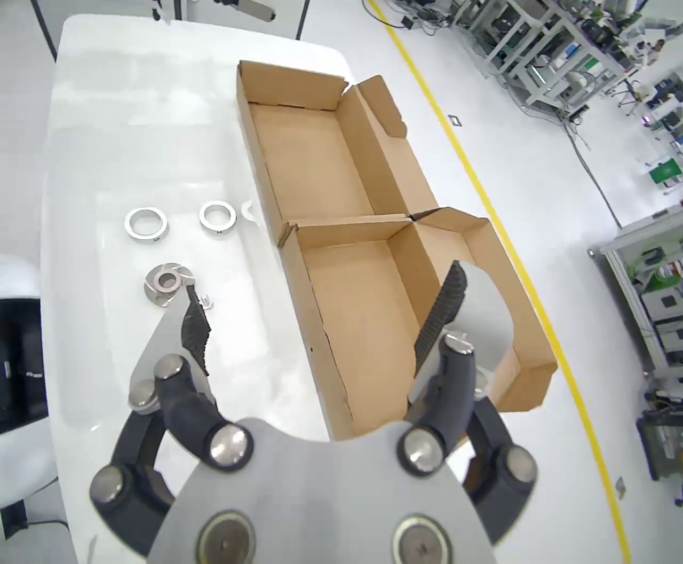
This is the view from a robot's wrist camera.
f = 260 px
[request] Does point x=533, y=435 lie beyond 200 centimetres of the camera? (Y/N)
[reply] N
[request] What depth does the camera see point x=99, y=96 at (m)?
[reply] 0.371
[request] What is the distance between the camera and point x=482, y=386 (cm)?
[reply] 8.2
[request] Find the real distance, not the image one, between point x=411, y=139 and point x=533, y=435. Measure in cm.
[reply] 200.5
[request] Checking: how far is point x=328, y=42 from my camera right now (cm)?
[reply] 189.4
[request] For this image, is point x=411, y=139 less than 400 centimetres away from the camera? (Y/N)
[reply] Y
